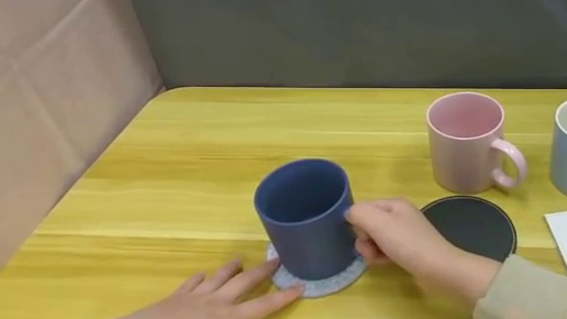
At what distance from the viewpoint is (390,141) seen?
2.063 ft

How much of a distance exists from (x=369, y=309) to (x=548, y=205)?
205 millimetres

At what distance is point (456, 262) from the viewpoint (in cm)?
38.3

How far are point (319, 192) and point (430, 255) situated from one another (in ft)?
0.390

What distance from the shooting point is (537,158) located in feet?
1.800

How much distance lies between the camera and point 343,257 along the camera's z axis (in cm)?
49.7

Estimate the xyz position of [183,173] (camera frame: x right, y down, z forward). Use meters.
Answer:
(-0.110, 0.014, 0.681)

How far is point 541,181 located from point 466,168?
9.1 cm

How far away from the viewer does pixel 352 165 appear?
2.033 feet

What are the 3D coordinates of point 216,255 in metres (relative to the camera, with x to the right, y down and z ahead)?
(-0.059, 0.101, 0.578)

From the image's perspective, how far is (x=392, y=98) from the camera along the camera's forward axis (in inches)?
27.38

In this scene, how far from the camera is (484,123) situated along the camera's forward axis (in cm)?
48.2

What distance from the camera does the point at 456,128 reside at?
493 mm

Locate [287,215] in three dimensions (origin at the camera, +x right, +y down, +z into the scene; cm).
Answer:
(0.5, 5.2, 47.2)

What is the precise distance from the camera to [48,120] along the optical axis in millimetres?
662
